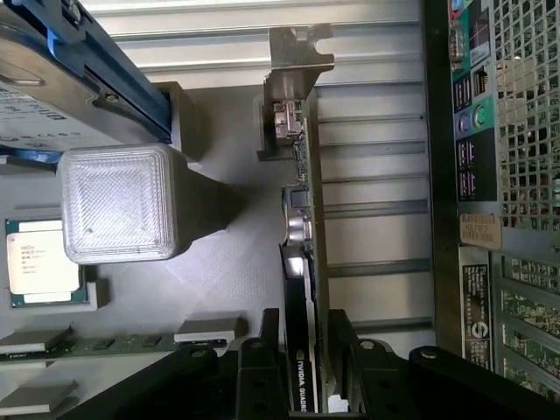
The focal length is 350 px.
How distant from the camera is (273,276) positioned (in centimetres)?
22.2

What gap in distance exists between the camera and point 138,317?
0.22 metres

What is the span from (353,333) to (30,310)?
0.20m

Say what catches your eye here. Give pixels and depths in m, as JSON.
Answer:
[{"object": "processor chip", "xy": [39, 263], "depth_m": 0.206}, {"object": "gpu", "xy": [305, 263], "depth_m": 0.149}, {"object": "hard drive", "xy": [44, 87], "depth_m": 0.116}, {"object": "memory stick", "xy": [97, 346], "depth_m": 0.211}, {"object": "frosted white block", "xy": [118, 201], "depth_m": 0.083}]

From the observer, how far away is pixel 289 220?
154mm

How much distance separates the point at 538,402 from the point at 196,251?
0.18 metres

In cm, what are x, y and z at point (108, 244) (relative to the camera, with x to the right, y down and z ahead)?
(-4.2, 0.7, 8.3)

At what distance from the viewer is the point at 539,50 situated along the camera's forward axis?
0.14 metres

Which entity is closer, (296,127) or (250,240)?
(296,127)

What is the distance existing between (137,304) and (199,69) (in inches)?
6.21

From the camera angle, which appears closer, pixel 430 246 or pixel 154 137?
pixel 154 137

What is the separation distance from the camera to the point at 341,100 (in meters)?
0.23

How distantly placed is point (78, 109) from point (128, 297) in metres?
0.13

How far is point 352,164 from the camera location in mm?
227

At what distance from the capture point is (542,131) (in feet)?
0.46

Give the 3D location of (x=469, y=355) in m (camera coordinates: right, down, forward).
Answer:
(0.117, 0.088, 0.211)

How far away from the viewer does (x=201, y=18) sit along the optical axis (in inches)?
8.84

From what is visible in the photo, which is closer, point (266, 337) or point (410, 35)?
point (266, 337)
